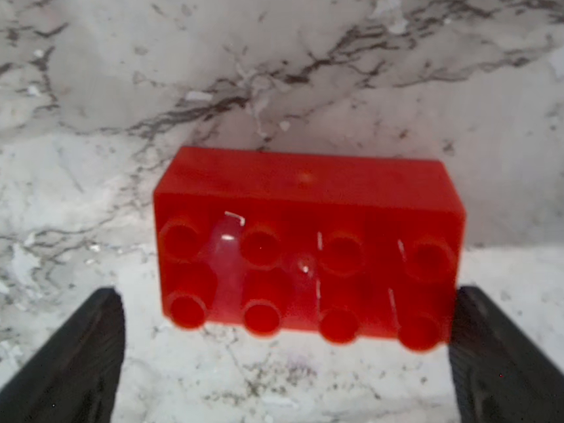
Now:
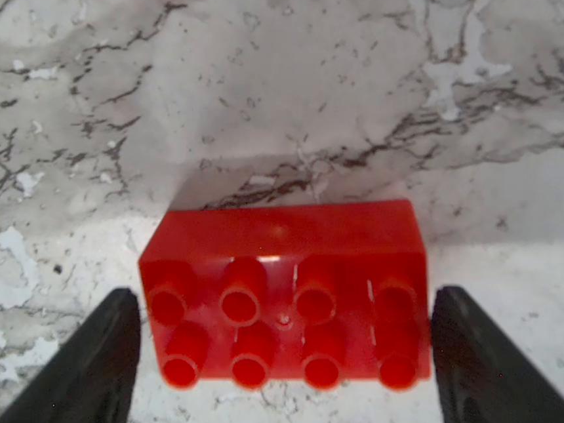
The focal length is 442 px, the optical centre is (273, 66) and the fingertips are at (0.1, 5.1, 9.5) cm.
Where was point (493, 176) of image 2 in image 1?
[441, 96]
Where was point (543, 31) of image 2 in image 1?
out of view
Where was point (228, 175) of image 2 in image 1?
[163, 90]
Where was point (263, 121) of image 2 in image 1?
[200, 31]
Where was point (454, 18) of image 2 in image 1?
out of view
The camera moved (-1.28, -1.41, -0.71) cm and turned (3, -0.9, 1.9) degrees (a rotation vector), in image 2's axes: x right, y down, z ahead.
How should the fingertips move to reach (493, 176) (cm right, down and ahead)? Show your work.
Match in image 1: (441, 96)
Lens distortion: small, but non-square pixels can throw off triangulation
Depth ≈ 10.4 cm
Right of the camera ≈ 5.2 cm
Down from the camera ≈ 2.4 cm
Offset = (right, down, depth) - fingertips = (5.2, 2.4, 10.4) - (0.1, 5.1, 9.5) = (5.1, -2.7, 0.9) cm
Between the fingers? no
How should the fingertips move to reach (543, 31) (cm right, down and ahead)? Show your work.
Match in image 1: out of view, so can't triangulate
Depth ≈ 9.5 cm
Right of the camera = (x - centre x) · depth / focal length = (543 - 273) · 9.5 / 442 = 5.8 cm
Down from the camera = (y - centre y) · depth / focal length = (31 - 66) · 9.5 / 442 = -0.8 cm
Offset = (right, down, depth) - fingertips = (5.8, -0.8, 9.5) - (0.1, 5.1, 9.5) = (5.7, -5.9, 0.0) cm
Between the fingers? no
